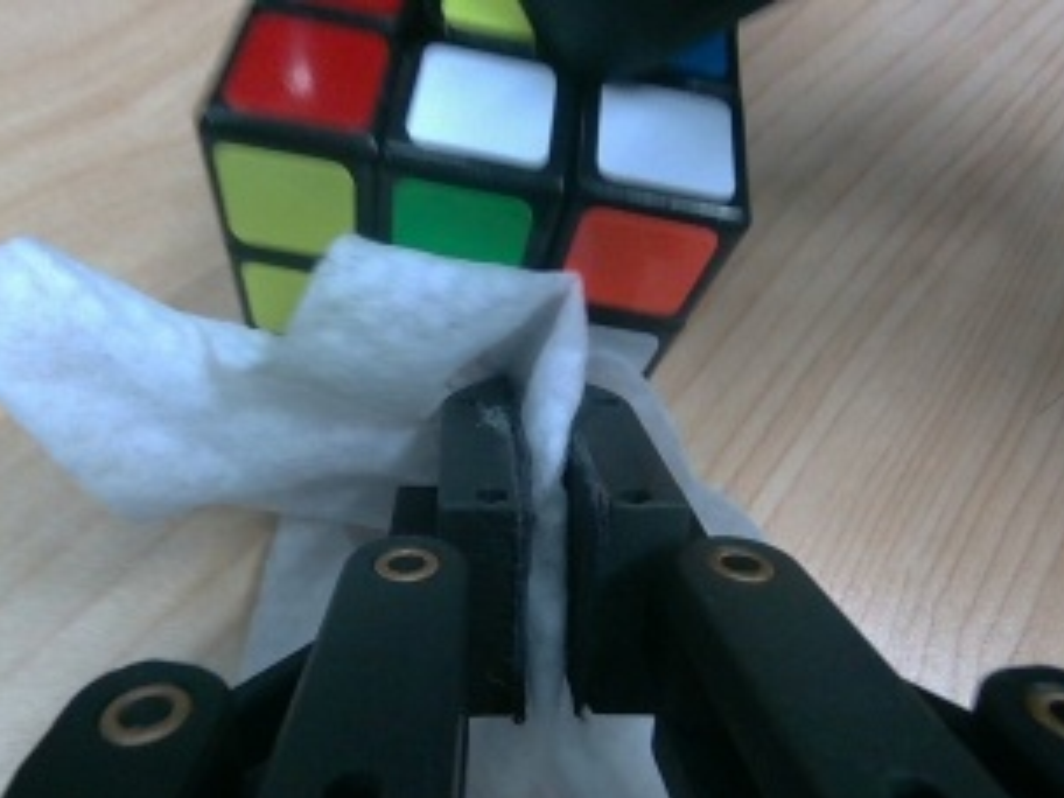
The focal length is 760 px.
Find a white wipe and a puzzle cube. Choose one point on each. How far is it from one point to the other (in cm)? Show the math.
White wipe: pixel (222, 397), depth ~ 9.7 cm
Puzzle cube: pixel (470, 166), depth ~ 7.7 cm
Gap across the image ~ 3.9 cm
Depth gap = 9.7 - 7.7 = 2.0 cm
Straight-line distance = sqrt(gap across the image**2 + depth gap**2) = sqrt(3.9**2 + 2.0**2) = 4.4 cm
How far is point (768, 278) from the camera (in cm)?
14.6
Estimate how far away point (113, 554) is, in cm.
10.9
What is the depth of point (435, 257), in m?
0.08
